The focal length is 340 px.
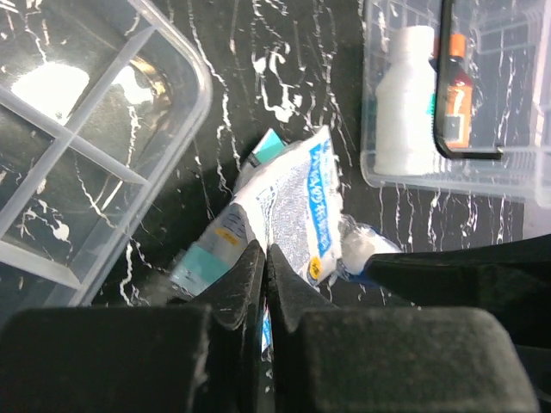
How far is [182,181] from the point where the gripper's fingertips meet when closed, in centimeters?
5.6

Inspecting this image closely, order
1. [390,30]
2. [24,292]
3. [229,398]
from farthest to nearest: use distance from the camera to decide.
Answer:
[390,30], [24,292], [229,398]

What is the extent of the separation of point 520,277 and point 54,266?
0.192 m

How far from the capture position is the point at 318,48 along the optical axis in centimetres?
21.6

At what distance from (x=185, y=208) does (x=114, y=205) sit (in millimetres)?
34

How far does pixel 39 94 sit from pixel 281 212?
108 mm

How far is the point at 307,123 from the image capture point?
217mm

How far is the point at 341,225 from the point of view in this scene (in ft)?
0.676

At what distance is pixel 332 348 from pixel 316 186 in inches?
6.17

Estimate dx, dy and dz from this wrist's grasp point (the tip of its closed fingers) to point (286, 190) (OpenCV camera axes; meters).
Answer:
(0.010, -0.027, 0.009)

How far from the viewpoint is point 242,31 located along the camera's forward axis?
0.178m

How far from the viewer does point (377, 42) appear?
0.254 metres

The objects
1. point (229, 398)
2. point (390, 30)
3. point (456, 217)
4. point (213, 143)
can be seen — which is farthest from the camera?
point (456, 217)

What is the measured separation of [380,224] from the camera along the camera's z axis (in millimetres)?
288

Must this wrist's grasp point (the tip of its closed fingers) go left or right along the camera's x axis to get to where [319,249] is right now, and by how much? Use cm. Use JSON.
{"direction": "right", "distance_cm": 3.0}

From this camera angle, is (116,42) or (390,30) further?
(390,30)

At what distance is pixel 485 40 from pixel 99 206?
442mm

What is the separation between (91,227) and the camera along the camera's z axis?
0.469ft

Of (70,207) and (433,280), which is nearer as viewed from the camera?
(70,207)

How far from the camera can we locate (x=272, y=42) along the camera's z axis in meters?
0.192

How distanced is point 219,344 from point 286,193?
0.396ft

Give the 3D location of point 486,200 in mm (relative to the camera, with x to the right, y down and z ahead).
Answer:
(293, -11, 451)

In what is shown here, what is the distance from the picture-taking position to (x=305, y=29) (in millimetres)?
206

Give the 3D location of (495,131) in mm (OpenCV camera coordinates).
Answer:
(297, -102, 439)

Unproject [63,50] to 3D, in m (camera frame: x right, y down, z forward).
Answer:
(-0.080, -0.061, 0.129)

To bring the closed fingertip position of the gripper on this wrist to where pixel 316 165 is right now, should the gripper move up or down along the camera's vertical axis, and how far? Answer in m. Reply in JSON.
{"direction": "up", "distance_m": 0.042}

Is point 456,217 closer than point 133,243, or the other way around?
point 133,243
